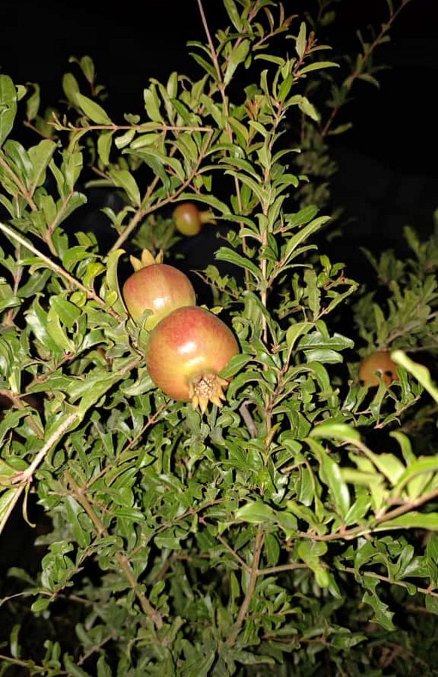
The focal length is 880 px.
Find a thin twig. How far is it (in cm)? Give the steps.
Pixel: (118, 555)
Edge pixels: (66, 471), (160, 627)
Size in pixels = sqrt((160 - 66)^2 + (627 - 471)^2) = 182 px
Real size: about 16.1 cm
Distance = focal length * real size / size in pixels = 880 * 16.1 / 182 = 77.8 cm
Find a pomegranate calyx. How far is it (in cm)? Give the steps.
Pixel: (207, 390)
Edge pixels: (192, 402), (224, 378)
Size in pixels = sqrt((224 - 192)^2 + (402 - 378)^2) = 40 px
Real size: about 2.9 cm
Distance = focal length * real size / size in pixels = 880 * 2.9 / 40 = 63.8 cm
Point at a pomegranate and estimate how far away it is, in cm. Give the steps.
Pixel: (190, 356)
Edge pixels: (187, 307), (194, 407)
Size in pixels = sqrt((194 - 187)^2 + (407 - 307)^2) = 100 px
Real size: about 7.1 cm
Distance = focal length * real size / size in pixels = 880 * 7.1 / 100 = 62.5 cm
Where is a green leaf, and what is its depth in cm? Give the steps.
Pixel: (331, 478)
Edge pixels: (311, 433), (347, 512)
Size in pixels = sqrt((347 - 311)^2 + (512 - 433)^2) = 87 px
Real size: about 4.8 cm
Distance = focal length * real size / size in pixels = 880 * 4.8 / 87 = 48.6 cm
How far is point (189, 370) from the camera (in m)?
0.622
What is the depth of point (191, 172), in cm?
70.8
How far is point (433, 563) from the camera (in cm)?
67.4
